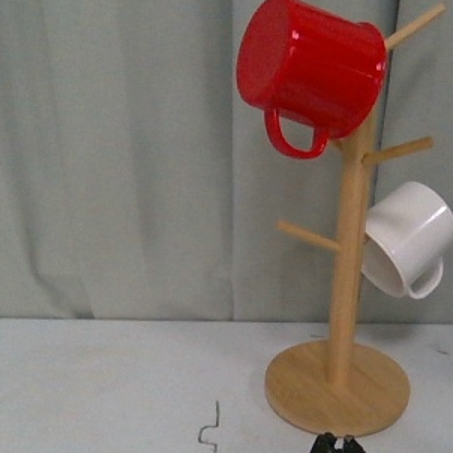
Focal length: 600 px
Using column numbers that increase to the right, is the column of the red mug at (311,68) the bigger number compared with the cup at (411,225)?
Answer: no
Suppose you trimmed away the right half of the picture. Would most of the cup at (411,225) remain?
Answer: no
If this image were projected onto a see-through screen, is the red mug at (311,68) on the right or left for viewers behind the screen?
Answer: left
